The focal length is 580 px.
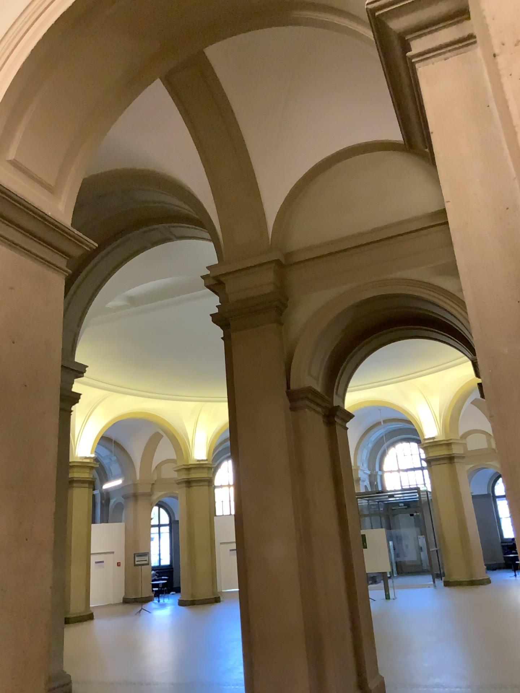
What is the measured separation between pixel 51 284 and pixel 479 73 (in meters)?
1.94

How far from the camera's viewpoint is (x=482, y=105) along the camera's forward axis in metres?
1.56

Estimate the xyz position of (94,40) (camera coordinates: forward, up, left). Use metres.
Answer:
(2.62, 1.36, 0.75)

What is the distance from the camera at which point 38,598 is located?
7.30 feet

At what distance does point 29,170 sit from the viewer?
2625 millimetres

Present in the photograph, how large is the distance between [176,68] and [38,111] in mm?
721

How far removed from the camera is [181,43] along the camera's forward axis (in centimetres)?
279

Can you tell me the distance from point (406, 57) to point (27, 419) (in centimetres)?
192

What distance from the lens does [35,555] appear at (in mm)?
2240

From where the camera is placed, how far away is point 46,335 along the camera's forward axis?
100.0 inches

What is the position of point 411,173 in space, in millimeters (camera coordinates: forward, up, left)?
(2027, 583, -537)

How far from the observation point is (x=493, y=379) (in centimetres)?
135

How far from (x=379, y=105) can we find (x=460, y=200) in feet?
3.52

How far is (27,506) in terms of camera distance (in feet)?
7.39

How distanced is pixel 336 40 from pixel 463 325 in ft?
5.38

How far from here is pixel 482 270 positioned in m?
1.43

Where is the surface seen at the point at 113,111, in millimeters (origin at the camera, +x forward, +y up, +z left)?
(2926, 1158, 736)
